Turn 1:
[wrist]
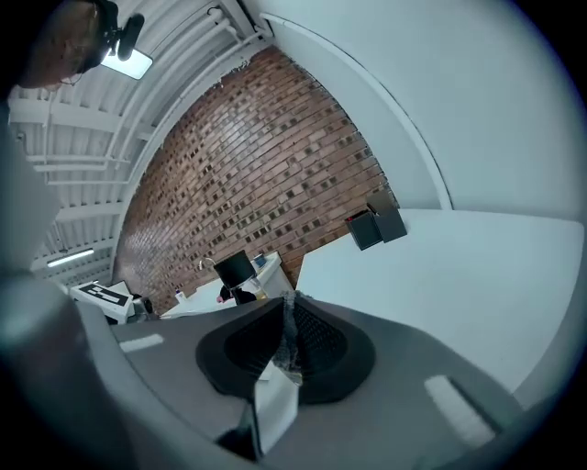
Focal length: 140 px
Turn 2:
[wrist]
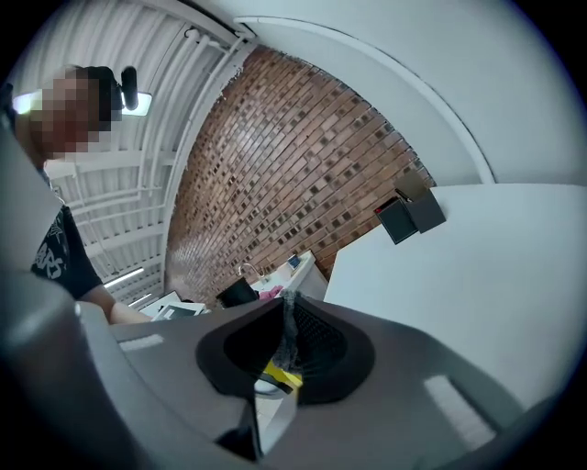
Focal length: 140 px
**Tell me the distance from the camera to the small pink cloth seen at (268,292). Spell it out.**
fifty-nine centimetres

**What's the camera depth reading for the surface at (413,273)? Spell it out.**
twenty-two centimetres

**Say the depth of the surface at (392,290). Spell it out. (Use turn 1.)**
twenty-two centimetres

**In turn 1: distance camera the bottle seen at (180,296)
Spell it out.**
eighty-nine centimetres

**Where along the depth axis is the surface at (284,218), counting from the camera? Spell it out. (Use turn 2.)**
ninety-four centimetres

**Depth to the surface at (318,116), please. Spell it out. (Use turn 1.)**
seventy-one centimetres

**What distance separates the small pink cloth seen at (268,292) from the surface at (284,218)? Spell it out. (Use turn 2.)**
fifty-one centimetres

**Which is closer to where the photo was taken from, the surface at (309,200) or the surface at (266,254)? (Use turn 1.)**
the surface at (309,200)

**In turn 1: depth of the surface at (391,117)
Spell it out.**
thirty-eight centimetres

